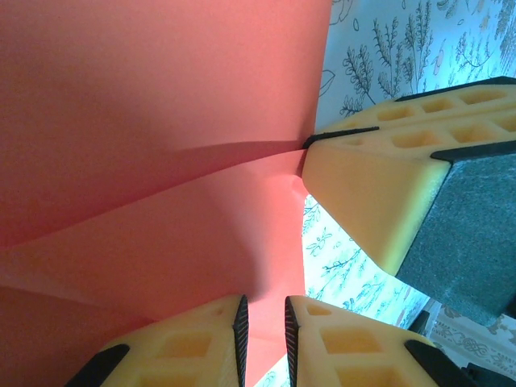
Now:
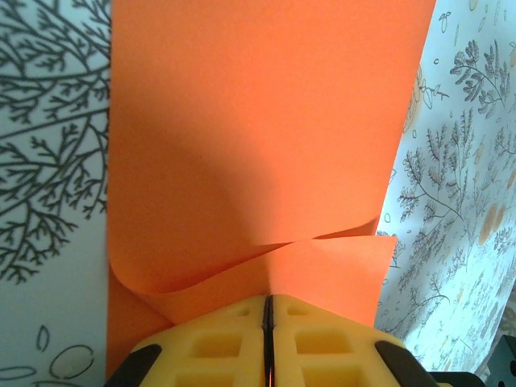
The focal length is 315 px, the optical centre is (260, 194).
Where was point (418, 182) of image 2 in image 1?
[365, 91]
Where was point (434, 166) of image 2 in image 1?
[384, 72]
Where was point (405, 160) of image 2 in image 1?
[347, 61]
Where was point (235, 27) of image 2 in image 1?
out of view
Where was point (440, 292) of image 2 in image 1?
hidden
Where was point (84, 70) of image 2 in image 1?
out of view
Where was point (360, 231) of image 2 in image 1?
[293, 150]
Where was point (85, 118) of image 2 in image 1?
out of view
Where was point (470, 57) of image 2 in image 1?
out of view
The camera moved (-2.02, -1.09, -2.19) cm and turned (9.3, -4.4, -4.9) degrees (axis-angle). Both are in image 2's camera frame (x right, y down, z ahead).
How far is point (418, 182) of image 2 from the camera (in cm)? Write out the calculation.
Match in image 1: (365, 91)
Lens distortion: small
Without the rotation = (365, 91) rotated by (-9.3, 4.4, 4.9) degrees = (394, 153)
Disparity in y = 153 − 182 = -29 px
Pixels from centre = 153 − 194 = -41 px
Depth = (focal length × move down − pixels from centre × move ahead) ÷ disparity = (315 × (-1.09) − (-41) × (-2.19)) ÷ (-29) = (-343.35 − 89.79) ÷ (-29) = -433.14 ÷ (-29) = 14.9 cm
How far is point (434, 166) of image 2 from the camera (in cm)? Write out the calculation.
Match in image 1: (384, 72)
Lens distortion: small
Without the rotation = (384, 72) rotated by (-9.3, 4.4, 4.9) degrees = (414, 136)
Disparity in y = 136 − 166 = -30 px
Pixels from centre = 136 − 194 = -58 px
Depth = (focal length × move down − pixels from centre × move ahead) ÷ disparity = (315 × (-1.09) − (-58) × (-2.19)) ÷ (-30) = (-343.35 − 127.02) ÷ (-30) = -470.37 ÷ (-30) = 15.7 cm
